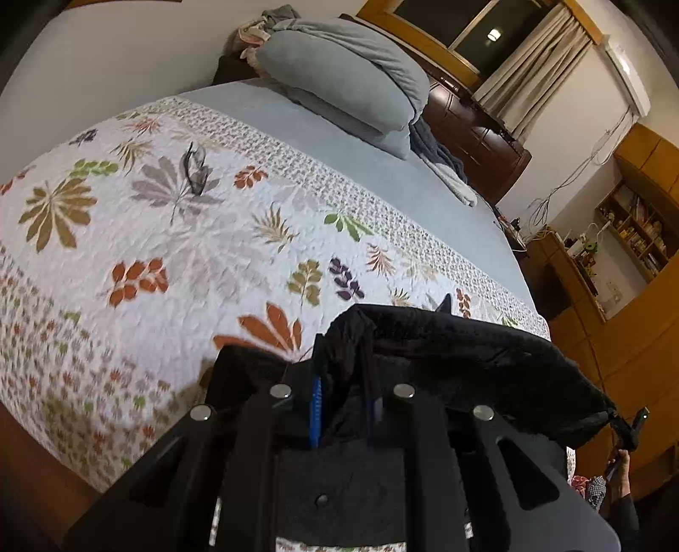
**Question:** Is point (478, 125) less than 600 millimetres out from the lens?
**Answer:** No.

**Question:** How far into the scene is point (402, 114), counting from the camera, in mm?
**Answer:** 893

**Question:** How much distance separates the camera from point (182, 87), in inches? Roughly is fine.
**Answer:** 40

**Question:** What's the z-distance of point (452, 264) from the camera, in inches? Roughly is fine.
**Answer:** 30

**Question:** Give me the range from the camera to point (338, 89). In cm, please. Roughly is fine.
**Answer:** 82

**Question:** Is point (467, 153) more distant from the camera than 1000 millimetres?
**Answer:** Yes.

